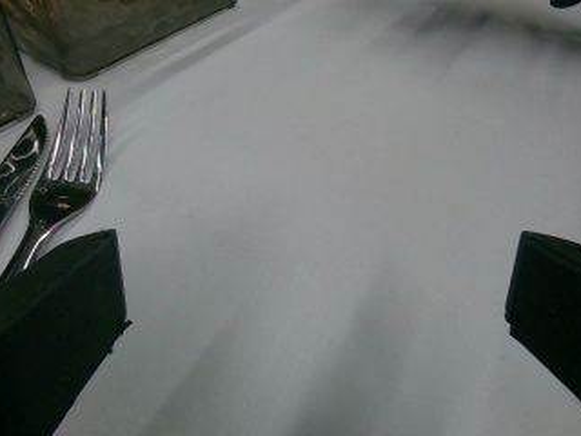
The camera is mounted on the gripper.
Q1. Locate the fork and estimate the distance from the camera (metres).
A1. column 66, row 171, 0.164 metres

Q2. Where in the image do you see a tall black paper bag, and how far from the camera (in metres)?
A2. I don't see a tall black paper bag.

